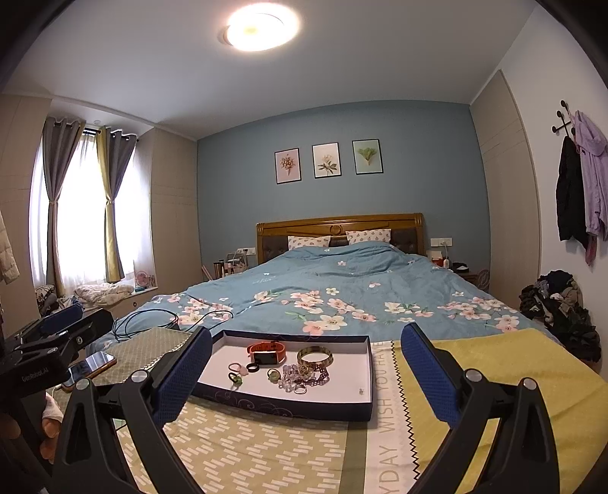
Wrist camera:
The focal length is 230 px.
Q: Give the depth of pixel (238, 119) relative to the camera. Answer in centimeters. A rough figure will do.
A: 247cm
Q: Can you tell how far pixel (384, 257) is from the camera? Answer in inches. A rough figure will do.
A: 73in
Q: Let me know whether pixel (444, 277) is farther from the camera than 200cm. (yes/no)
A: no
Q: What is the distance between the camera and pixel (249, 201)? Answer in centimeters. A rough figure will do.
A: 275cm
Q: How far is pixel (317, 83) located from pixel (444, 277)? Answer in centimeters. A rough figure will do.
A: 214cm
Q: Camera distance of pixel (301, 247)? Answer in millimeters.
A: 2359mm
